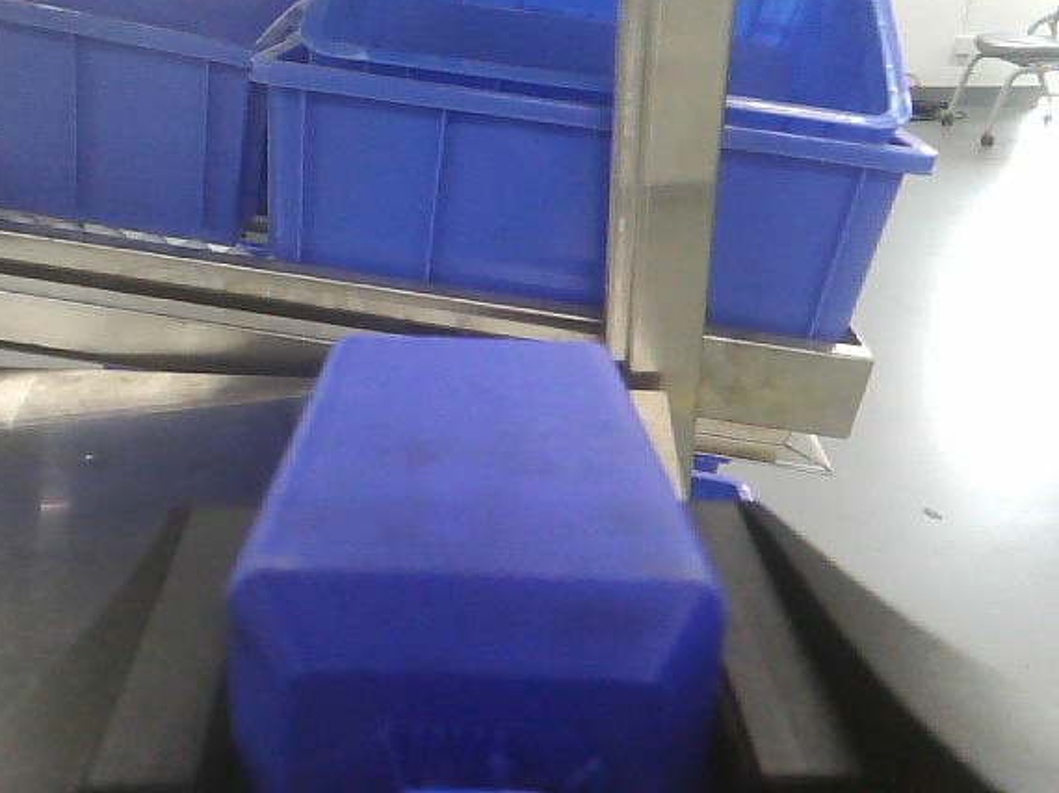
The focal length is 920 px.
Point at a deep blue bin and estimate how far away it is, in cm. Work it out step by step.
Location: (478, 606)
Endpoints: (238, 564), (708, 564)
Span in pixels = 708 - 238 = 470 px
True span ≈ 3.9 cm
Depth = focal length · true span / span in pixels = 920 · 3.9 / 470 = 7.6 cm
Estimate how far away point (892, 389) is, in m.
2.11
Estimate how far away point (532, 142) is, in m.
0.64
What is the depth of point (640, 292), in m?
0.60
